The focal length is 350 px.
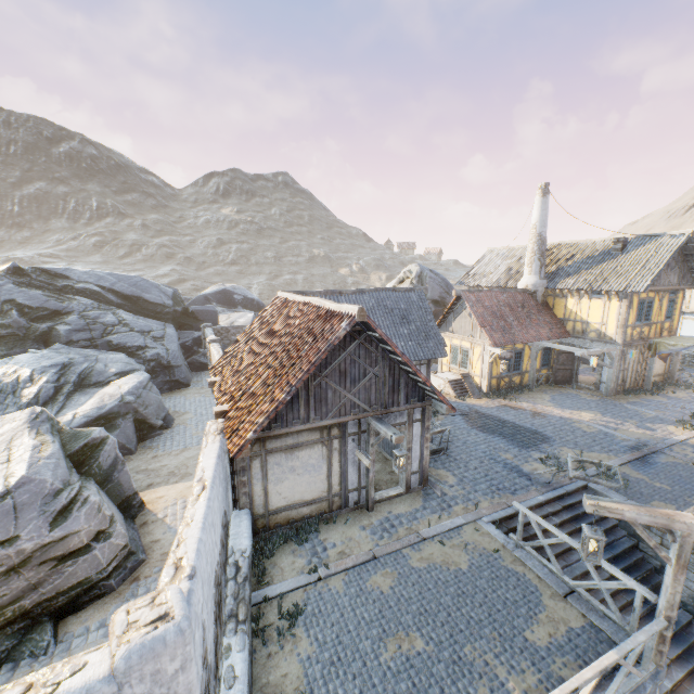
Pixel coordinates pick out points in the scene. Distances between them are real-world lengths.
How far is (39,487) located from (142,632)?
17.0 ft

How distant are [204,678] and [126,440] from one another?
1080cm

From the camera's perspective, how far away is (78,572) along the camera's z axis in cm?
707

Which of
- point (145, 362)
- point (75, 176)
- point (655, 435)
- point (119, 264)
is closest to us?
point (655, 435)

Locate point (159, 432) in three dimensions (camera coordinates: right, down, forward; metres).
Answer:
(-8.11, 3.69, 15.05)

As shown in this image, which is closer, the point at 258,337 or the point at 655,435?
the point at 258,337

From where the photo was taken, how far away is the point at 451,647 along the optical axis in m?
6.48

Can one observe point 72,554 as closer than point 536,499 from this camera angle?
Yes

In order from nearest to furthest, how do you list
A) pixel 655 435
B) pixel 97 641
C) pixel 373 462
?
pixel 97 641 → pixel 373 462 → pixel 655 435

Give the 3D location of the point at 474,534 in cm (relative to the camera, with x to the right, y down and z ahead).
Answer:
(341, 501, 930)

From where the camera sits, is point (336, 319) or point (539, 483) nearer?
point (336, 319)

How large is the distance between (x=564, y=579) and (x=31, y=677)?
30.2 feet

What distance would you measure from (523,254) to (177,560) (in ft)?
93.0

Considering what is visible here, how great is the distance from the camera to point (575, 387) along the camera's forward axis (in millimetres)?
20688

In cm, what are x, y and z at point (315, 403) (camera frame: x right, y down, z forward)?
(-81, 144, 879)

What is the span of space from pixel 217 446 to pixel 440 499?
6928 mm

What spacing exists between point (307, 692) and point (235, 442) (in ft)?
14.7

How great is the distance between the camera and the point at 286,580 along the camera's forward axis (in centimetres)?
784

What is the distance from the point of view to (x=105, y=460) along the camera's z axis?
9422 millimetres

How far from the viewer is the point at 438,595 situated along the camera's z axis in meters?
7.52

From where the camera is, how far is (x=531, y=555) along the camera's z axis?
27.6ft

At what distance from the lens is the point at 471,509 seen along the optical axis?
1027 cm

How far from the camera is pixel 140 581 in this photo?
311 inches
